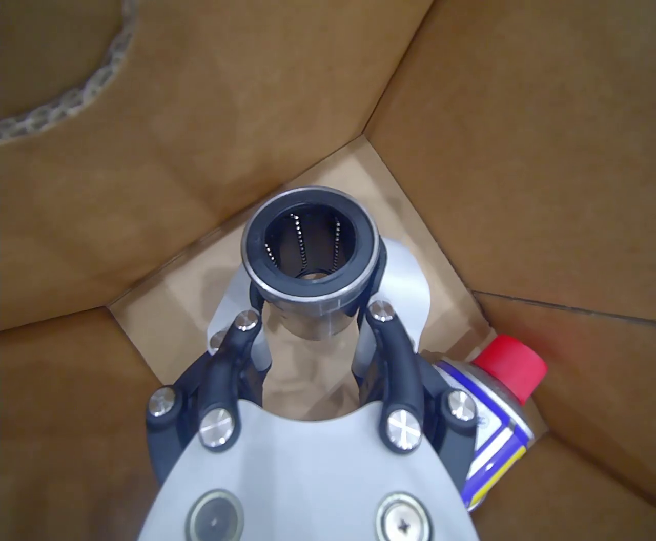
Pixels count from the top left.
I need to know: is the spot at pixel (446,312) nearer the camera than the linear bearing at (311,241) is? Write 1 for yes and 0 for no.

0

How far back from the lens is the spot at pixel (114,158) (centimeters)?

About 6.7 cm.

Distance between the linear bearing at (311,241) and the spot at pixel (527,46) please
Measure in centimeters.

About 10.2 cm.

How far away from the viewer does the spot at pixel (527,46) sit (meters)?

About 0.063 m.

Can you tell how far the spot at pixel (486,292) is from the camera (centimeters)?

About 16.0 cm.

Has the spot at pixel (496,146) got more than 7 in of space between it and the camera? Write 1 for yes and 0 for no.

0

